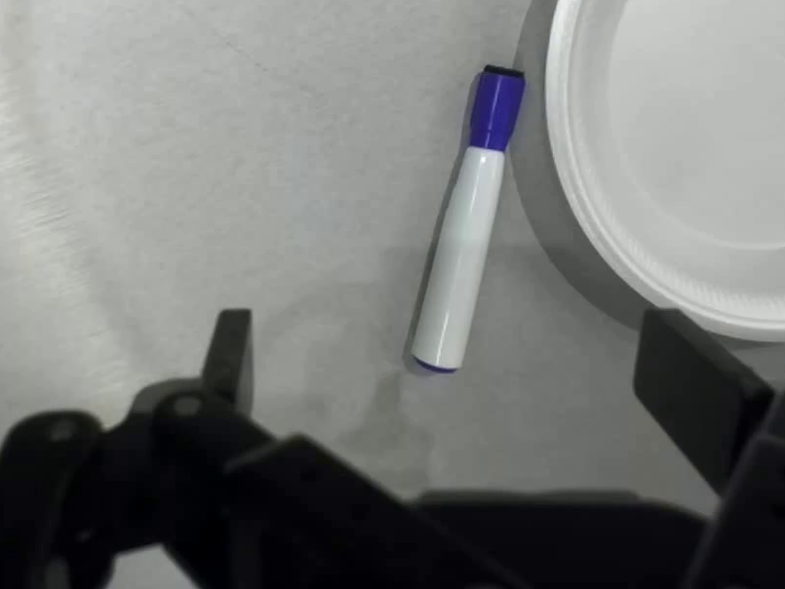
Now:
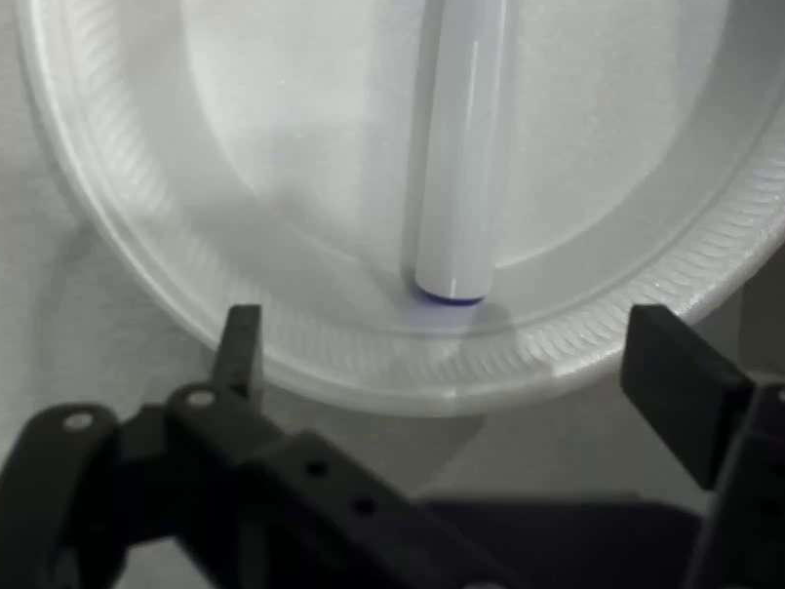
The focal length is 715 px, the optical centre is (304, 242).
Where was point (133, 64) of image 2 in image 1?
[599, 103]
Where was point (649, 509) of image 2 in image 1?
on the gripper
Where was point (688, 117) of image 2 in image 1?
out of view
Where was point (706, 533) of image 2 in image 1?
on the gripper
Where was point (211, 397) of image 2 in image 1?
on the gripper
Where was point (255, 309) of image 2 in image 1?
on the gripper
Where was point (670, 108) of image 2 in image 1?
out of view
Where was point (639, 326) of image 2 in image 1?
on the gripper
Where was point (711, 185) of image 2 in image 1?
out of view
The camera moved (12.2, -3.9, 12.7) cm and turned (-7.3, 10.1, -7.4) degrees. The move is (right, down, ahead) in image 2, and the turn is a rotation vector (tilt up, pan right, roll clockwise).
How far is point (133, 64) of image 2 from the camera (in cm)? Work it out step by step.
Match in image 1: (599, 103)
Lens distortion: small
Corrected for the turn = (599, 103) rotated by (7.3, -10.1, 7.4) degrees = (487, 47)
Disparity in x = 487 − 133 = 354 px
Pixels from centre = 487 − 304 = 183 px
Depth = (focal length × move right − pixels from centre × move ahead) / disparity = (715 × 12.2 − 183 × 12.7) / 354 = (8723 − 2324.1) / 354 = 6398.9 / 354 = 18.1 cm
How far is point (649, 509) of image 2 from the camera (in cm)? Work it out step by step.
Match in image 1: it moves with the camera, so can't triangulate
Depth ≈ 9.5 cm
